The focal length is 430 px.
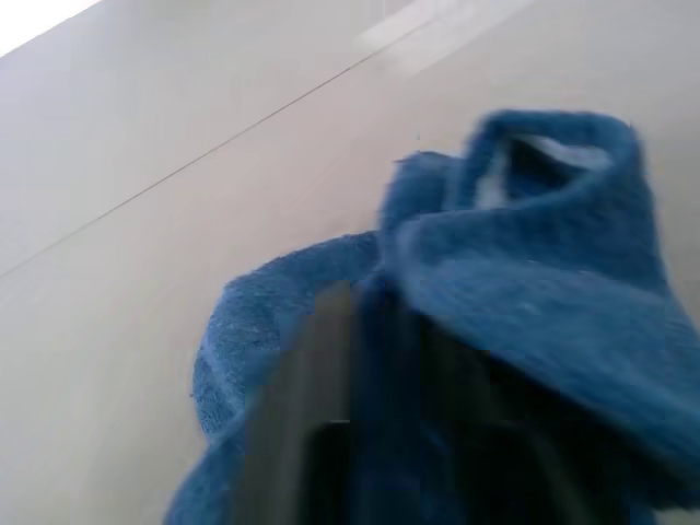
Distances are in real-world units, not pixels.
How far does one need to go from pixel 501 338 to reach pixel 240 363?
6.4 centimetres

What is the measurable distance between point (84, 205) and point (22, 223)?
1.55 inches

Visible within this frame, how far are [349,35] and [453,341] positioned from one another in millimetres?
198

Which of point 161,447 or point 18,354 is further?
point 18,354

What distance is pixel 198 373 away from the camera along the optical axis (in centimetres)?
11.8

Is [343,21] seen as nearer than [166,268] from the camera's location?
No

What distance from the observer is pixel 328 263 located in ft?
0.376

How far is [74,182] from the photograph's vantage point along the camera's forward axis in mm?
220

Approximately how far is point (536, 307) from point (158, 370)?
0.354 ft

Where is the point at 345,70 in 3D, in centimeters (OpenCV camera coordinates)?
(-0.3, -9.0, 20.0)

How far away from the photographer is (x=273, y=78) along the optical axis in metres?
0.216

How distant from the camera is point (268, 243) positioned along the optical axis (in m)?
0.146

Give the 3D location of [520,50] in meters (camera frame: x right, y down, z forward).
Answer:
(0.066, -0.083, 0.167)

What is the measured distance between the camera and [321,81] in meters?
0.201

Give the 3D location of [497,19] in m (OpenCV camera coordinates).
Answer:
(0.063, -0.106, 0.186)

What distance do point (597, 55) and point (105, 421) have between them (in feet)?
0.653

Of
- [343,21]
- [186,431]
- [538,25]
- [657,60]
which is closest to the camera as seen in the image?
[186,431]

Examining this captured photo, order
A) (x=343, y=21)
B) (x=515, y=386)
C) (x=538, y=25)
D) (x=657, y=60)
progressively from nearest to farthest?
1. (x=515, y=386)
2. (x=657, y=60)
3. (x=538, y=25)
4. (x=343, y=21)

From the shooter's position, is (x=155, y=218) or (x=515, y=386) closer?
(x=515, y=386)

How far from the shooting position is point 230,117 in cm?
20.7

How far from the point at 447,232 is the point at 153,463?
0.308 ft

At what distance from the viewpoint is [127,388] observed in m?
0.128

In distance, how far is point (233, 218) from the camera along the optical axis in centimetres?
16.2
